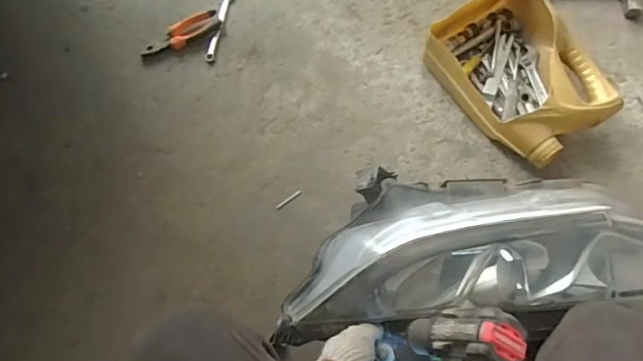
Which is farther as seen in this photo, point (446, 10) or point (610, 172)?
point (446, 10)

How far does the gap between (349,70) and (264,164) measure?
23.2 centimetres

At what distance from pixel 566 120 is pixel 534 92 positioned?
0.109m

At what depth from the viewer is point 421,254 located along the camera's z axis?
0.582m

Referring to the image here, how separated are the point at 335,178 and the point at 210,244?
0.762 ft

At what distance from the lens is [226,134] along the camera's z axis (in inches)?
33.66

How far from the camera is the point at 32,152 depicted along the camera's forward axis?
854mm

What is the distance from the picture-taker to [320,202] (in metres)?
0.814

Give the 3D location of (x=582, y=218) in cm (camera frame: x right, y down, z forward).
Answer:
(31.6, 4.6, 58.7)

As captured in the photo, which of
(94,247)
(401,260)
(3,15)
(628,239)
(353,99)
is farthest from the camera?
(3,15)

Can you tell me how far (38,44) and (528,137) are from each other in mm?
895

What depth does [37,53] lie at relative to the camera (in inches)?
37.00

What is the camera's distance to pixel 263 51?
91.4 centimetres

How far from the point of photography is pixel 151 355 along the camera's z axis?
456 mm

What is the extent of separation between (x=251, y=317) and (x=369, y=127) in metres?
0.369

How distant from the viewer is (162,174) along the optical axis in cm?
83.8

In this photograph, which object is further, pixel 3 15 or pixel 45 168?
pixel 3 15

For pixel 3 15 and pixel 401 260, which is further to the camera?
pixel 3 15

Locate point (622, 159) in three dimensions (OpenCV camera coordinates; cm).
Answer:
(50.8, -3.5, 81.7)

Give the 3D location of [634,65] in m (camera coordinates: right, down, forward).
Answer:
(0.569, -0.208, 0.885)

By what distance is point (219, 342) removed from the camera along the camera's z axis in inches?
17.98

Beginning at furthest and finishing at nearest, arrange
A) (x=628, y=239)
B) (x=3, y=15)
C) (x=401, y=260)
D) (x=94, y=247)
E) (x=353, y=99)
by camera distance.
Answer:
1. (x=3, y=15)
2. (x=353, y=99)
3. (x=94, y=247)
4. (x=628, y=239)
5. (x=401, y=260)

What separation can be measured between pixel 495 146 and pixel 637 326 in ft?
1.221
